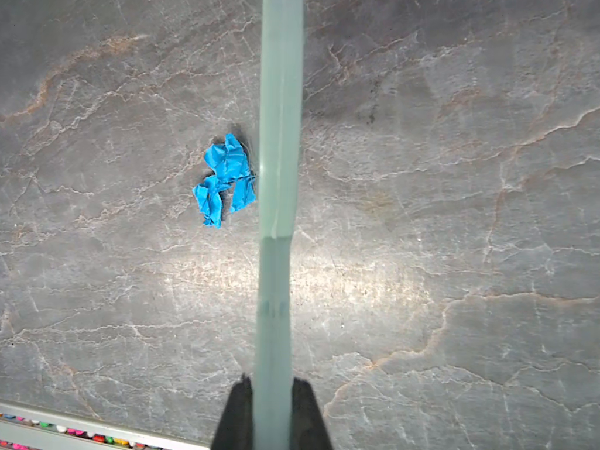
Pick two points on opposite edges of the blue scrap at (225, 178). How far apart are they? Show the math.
True span ≈ 4.4 cm
Edge pixels: (197, 199), (248, 162)
Apparent span = √((248 - 197)² + (199 - 162)²) = 63 px
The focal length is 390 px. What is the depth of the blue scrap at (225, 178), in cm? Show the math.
Distance = focal length · true span / apparent span = 390 · 4.4 / 63 = 27.2 cm
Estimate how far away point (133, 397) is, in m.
0.334
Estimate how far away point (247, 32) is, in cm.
25.2
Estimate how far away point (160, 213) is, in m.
0.294
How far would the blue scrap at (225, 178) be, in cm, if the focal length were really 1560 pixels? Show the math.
Distance = focal length · true span / apparent span = 1560 · 4.4 / 63 = 109.0 cm
